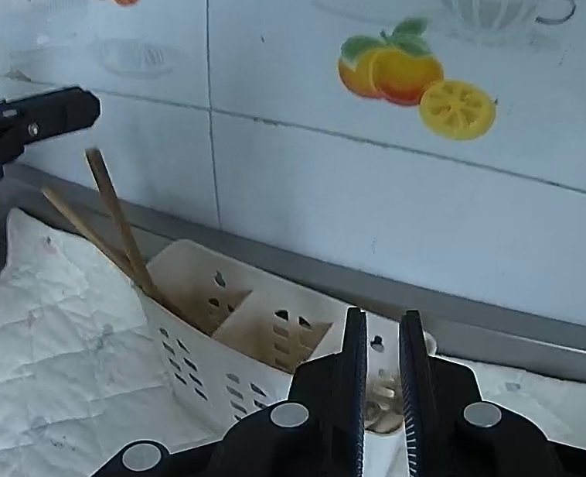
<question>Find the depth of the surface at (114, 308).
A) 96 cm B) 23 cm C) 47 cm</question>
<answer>C</answer>
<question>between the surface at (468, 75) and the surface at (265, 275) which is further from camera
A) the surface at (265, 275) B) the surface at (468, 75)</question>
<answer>A</answer>
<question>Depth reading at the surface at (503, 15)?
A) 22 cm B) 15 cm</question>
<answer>A</answer>
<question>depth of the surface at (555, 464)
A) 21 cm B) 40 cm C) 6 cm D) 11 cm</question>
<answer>C</answer>
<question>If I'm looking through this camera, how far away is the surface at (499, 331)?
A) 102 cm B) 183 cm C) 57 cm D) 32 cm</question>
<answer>D</answer>
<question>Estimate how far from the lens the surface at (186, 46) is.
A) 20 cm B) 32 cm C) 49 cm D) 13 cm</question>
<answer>B</answer>
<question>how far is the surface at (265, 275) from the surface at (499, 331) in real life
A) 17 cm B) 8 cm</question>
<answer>A</answer>
